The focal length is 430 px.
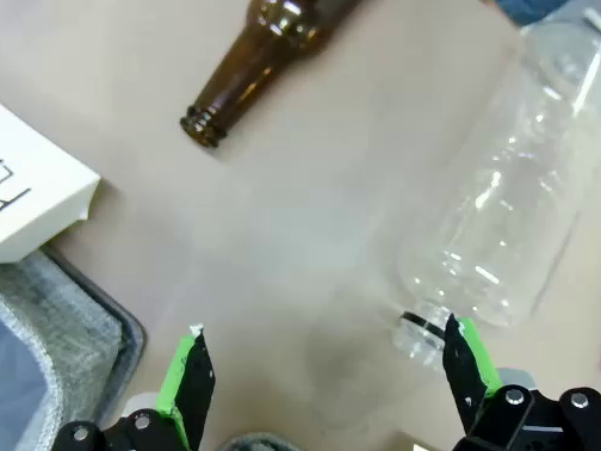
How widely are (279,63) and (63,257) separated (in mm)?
173

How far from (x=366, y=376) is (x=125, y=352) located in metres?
0.14

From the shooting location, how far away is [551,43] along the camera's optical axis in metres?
0.28

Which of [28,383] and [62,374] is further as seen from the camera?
[28,383]

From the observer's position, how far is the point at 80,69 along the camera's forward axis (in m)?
0.25

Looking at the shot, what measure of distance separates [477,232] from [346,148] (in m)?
0.10

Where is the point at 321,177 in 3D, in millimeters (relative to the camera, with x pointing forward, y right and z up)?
(260, 12, 29)

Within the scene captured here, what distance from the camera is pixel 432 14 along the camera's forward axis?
284 millimetres

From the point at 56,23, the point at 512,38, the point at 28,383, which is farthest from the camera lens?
the point at 512,38

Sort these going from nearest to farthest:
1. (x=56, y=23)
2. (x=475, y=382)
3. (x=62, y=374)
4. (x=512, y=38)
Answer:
(x=475, y=382), (x=62, y=374), (x=56, y=23), (x=512, y=38)

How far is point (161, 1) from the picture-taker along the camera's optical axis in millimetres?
265

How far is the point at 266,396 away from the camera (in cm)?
24.1

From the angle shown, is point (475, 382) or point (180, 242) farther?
point (180, 242)

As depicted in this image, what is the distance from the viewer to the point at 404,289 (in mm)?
257

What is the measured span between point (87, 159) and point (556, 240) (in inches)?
12.59

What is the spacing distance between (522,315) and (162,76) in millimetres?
284

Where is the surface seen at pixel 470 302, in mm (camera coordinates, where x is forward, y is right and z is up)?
(260, 108, -49)

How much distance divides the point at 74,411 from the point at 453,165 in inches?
10.04

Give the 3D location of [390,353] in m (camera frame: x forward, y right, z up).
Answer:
(0.251, 0.054, -0.077)

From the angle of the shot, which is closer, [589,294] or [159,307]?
[159,307]

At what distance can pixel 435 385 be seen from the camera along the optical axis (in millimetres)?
251

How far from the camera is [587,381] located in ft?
0.86

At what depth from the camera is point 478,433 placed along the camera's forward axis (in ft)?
0.28
